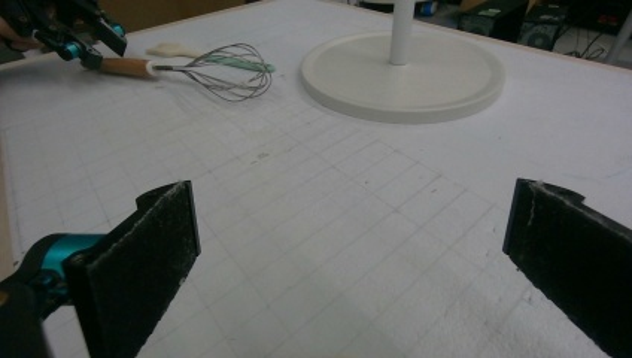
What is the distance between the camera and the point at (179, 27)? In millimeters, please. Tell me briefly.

The camera is separated from the point at (179, 27) by 527 mm.

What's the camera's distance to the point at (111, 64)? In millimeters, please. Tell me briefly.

The range from the camera to the point at (111, 64) is 378 mm.

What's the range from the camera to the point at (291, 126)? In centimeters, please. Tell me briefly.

The camera is separated from the point at (291, 126) by 28.2 cm.

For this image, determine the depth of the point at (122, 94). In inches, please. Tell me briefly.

The camera is separated from the point at (122, 94) by 13.8 in.

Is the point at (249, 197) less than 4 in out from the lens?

no

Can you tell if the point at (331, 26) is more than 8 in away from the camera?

yes

